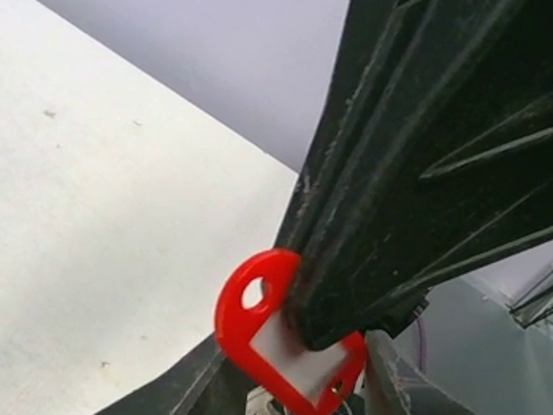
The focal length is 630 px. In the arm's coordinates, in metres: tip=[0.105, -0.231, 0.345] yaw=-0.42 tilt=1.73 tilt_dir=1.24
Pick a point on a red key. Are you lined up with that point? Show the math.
Red key: pixel (279, 342)
Where the gripper would land, going straight down: (302, 340)
Gap right in the image ≈ -0.014 m
Gap up in the image ≈ -0.024 m
Image right, in the arm's axes = (cos(yaw), sin(yaw)) = (cos(-0.42), sin(-0.42)) = (0.913, -0.408)
Image up, in the arm's axes = (-sin(yaw), cos(yaw)) = (0.408, 0.913)
Move = gap right * image right + gap up * image up = -0.014 * (0.913, -0.408) + (-0.024) * (0.408, 0.913) = (-0.023, -0.016) m
New position = tip + move = (0.105, -0.231) + (-0.023, -0.016) = (0.082, -0.247) m
Length of the move = sqrt((-0.023)^2 + (-0.016)^2) = 0.028 m
Lined up (within 0.02 m)? 0.028 >= 0.02, so no
